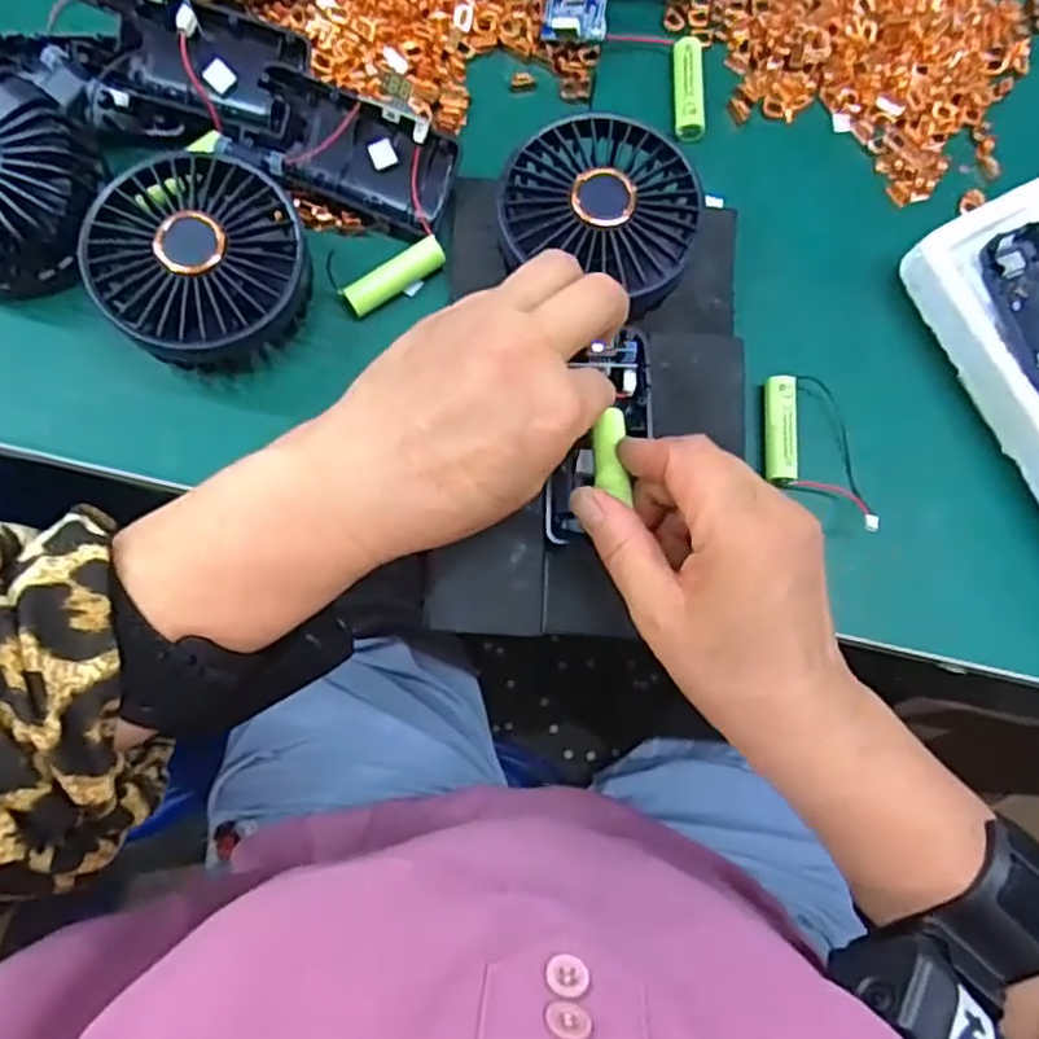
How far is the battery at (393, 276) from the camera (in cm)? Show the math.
Edges: (349, 305), (442, 247)
Physical size: about 5.1 cm
Apparent size = sqrt((442 - 349)^2 + (305 - 247)^2) = 110 px
Focal length: about 740 px
Distance from the camera = focal length * physical size / apparent size = 740 * 5.1 / 110 = 34.3 cm
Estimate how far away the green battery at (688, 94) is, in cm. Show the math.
Edges: (686, 36), (689, 141)
Physical size: about 5.3 cm
Apparent size = sqrt((689 - 686)^2 + (141 - 36)^2) = 105 px
Distance from the camera = focal length * physical size / apparent size = 740 * 5.3 / 105 = 37.4 cm
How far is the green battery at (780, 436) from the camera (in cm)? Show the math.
Edges: (780, 375), (779, 484)
Physical size: about 5.1 cm
Apparent size = sqrt((780 - 779)^2 + (484 - 375)^2) = 109 px
Distance from the camera = focal length * physical size / apparent size = 740 * 5.1 / 109 = 34.6 cm
